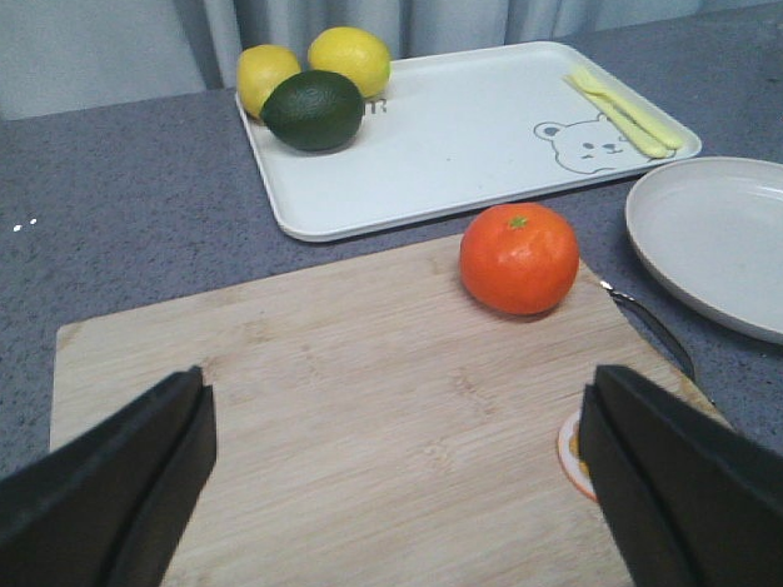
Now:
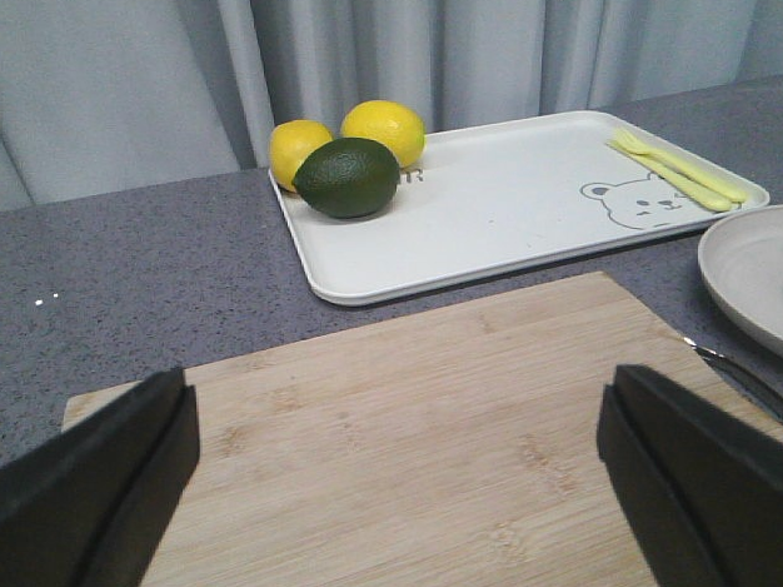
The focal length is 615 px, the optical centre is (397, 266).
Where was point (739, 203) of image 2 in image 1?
[675, 150]
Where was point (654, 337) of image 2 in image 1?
[578, 281]
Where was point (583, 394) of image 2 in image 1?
[511, 333]
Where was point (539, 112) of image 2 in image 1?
[504, 39]
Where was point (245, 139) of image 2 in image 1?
[211, 58]
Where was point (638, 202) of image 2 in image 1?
[584, 144]
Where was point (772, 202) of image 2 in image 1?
[703, 151]
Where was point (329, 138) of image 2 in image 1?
[297, 68]
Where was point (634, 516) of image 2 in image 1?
on the gripper
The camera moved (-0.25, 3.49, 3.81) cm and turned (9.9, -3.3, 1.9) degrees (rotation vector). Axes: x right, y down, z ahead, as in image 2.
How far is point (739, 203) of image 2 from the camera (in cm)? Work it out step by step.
Match in image 1: (675, 150)
Lens distortion: small
With the camera's turn undone = (675, 150) rotated by (-9.9, 3.3, -1.9) degrees = (711, 246)
Disparity in y = 246 - 203 = 43 px
Pixels from centre = 246 - 266 = -20 px
Depth = (focal length * move down - pixels from centre * move ahead) / disparity = (615 * 3.49 - (-20) * 3.81) / 43 = (2146.35 - (-76.2)) / 43 = 2222.55 / 43 = 51.7 cm
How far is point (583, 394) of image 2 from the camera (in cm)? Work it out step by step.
Match in image 1: (511, 333)
Lens distortion: small
With the camera's turn undone = (511, 333) rotated by (-9.9, 3.3, -1.9) degrees = (557, 441)
Disparity in y = 441 - 394 = 47 px
Pixels from centre = 441 - 266 = 175 px
Depth = (focal length * move down - pixels from centre * move ahead) / disparity = (615 * 3.49 - 175 * 3.81) / 47 = (2146.35 - 666.75) / 47 = 1479.6 / 47 = 31.5 cm
